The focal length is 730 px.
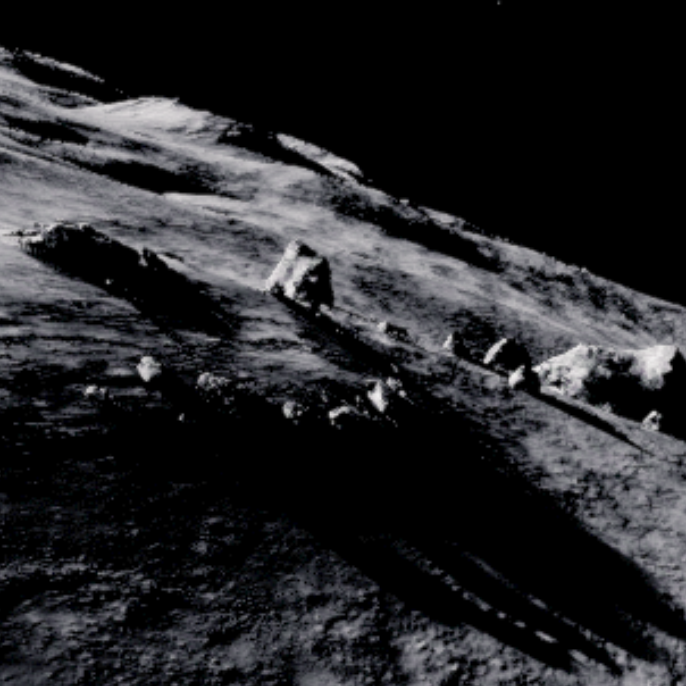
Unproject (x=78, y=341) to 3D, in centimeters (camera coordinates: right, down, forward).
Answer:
(-646, 4, 1765)

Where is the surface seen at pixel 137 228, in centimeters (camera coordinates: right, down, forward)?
(-2047, -1104, 7298)

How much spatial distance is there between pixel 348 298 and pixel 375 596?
213 ft

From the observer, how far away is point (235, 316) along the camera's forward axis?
24.8 m

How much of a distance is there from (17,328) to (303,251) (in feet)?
156

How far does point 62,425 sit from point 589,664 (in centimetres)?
1187

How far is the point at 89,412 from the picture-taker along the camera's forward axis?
15.2 metres

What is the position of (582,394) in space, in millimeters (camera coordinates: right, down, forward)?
(17441, 3960, 53312)

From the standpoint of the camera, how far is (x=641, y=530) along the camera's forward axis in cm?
2462

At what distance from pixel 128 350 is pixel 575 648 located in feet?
41.2

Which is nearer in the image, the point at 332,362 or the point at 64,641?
the point at 64,641

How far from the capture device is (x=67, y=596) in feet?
32.6

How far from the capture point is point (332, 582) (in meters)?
13.6

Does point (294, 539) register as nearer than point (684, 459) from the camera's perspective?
Yes

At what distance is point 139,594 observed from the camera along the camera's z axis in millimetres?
10794

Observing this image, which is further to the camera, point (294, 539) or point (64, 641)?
point (294, 539)

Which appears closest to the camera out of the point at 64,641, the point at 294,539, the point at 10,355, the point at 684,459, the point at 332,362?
the point at 64,641

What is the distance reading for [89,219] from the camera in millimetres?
69175

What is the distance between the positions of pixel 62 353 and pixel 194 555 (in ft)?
22.4

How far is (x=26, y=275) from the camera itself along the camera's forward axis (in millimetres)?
20279

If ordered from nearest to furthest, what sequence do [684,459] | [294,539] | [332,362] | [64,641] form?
[64,641] → [294,539] → [332,362] → [684,459]

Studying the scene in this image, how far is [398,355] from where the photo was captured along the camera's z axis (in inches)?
1365

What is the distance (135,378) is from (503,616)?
32.8ft
